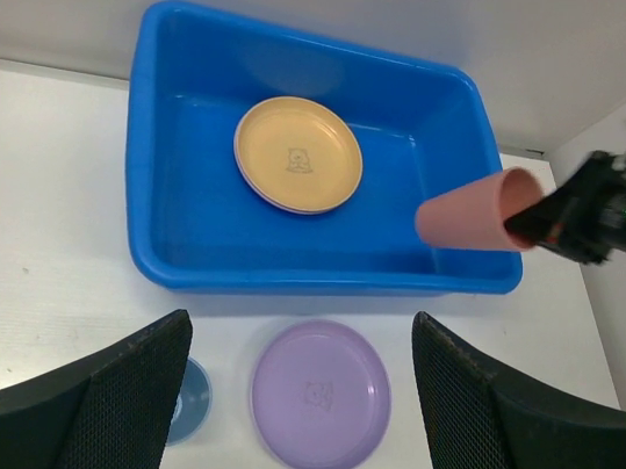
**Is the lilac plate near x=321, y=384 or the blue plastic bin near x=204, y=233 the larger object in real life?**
The blue plastic bin.

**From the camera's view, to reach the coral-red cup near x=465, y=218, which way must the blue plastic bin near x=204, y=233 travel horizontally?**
Right.

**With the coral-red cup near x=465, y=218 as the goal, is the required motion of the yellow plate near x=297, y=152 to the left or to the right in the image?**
Right.

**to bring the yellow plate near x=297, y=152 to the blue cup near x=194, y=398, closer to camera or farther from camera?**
Closer.

